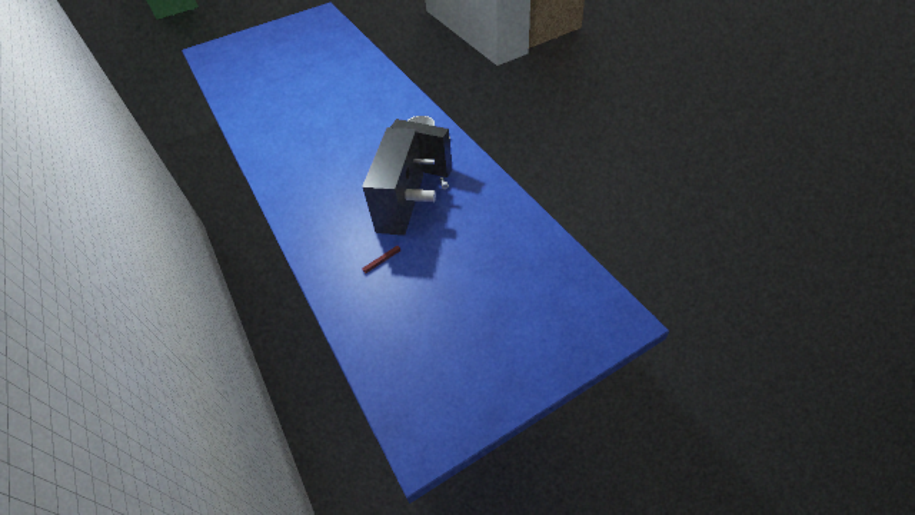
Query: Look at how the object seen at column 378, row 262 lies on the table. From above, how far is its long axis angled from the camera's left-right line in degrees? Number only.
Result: 40
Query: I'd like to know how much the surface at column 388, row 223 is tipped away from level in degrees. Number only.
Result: 90
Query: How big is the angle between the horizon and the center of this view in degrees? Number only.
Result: 51
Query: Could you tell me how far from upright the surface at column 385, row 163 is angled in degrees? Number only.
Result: 90
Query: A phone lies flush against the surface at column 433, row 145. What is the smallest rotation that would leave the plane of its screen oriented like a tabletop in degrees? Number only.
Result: 90
